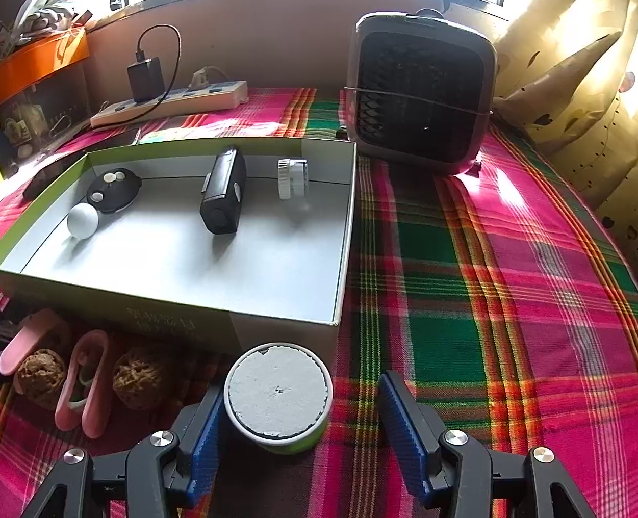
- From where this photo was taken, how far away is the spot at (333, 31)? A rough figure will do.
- 0.43m
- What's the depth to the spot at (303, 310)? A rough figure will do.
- 0.15m
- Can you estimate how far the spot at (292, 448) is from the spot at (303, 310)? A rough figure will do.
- 0.07m
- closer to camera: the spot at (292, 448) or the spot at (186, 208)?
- the spot at (292, 448)
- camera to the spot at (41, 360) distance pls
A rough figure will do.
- 0.09m
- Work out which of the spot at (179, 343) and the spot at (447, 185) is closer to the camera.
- the spot at (179, 343)
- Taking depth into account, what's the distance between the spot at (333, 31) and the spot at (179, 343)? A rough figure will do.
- 0.53m
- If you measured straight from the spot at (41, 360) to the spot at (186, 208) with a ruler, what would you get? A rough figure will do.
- 0.14m
